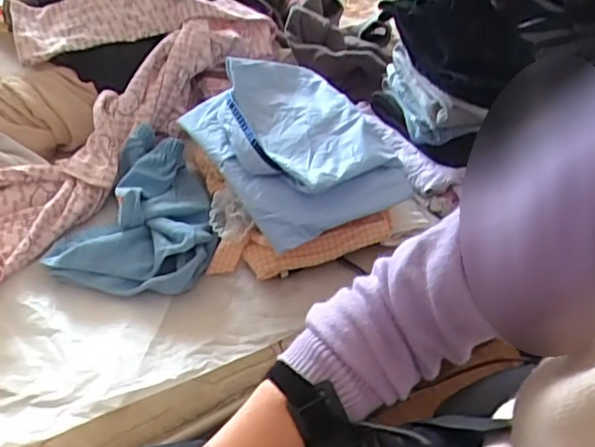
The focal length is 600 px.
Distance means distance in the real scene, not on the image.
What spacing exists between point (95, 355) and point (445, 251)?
17.17 inches

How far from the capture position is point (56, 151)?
940mm

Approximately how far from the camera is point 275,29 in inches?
42.34

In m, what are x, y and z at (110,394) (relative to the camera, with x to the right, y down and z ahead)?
(-0.195, 0.179, 0.621)

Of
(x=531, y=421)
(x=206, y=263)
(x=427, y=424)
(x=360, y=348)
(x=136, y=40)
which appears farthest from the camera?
(x=136, y=40)

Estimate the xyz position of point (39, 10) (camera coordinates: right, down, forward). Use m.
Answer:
(-0.417, -0.345, 0.964)

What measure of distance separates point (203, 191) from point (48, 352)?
31.4 centimetres

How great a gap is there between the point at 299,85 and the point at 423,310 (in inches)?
19.99

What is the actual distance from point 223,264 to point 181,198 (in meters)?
0.12

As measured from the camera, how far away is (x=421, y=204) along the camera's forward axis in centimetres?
82.5

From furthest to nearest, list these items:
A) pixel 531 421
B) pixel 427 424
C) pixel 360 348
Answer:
pixel 427 424, pixel 360 348, pixel 531 421

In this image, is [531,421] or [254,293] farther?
[254,293]

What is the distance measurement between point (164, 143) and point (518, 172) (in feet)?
1.66

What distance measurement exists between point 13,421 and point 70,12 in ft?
2.13

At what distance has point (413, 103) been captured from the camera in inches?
33.73

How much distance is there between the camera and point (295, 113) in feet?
2.57

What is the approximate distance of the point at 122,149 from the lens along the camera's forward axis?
2.806ft

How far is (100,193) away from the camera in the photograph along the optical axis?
834mm

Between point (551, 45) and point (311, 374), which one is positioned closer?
point (311, 374)

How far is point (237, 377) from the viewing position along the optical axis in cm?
67.1

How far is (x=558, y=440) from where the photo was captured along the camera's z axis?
0.33 meters

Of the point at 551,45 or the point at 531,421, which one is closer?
the point at 531,421

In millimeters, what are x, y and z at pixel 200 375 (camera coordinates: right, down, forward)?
(-107, 167, 657)
